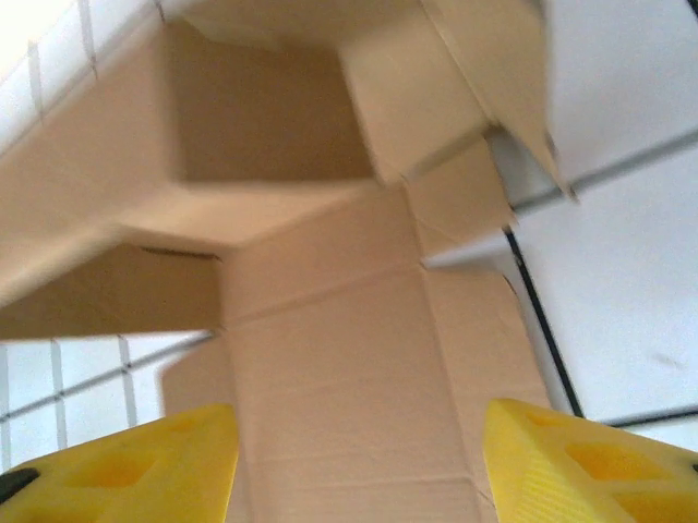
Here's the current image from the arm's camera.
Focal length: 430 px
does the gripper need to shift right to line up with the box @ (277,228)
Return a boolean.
false
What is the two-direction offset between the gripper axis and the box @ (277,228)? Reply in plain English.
Aligning the claw with the box @ (277,228) in gripper coordinates takes 0.047 metres left and 0.026 metres down.
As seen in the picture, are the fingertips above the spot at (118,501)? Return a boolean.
True.
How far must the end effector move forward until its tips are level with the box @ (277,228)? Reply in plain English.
Ignoring sideways offset, the box @ (277,228) is ahead of the fingertips along the tool axis by 0.183 metres.
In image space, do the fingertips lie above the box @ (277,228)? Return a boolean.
False.
